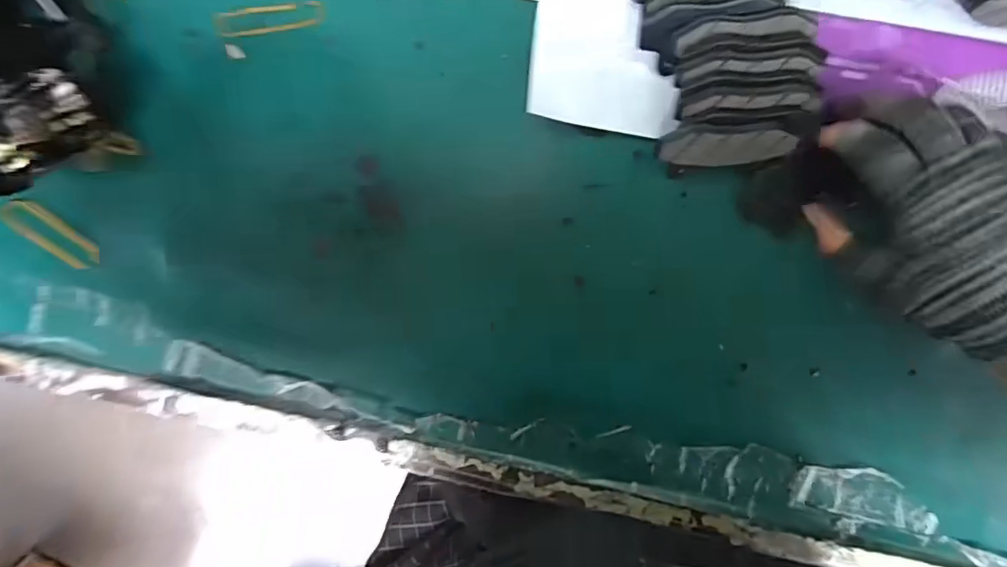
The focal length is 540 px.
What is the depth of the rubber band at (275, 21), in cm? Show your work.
Endpoints: (215, 28), (324, 10)
Real span: about 6.1 cm
Apparent span = sqrt((324 - 215)^2 + (28 - 10)^2) = 110 px
Depth = focal length * real span / apparent span = 540 * 6.1 / 110 = 29.9 cm
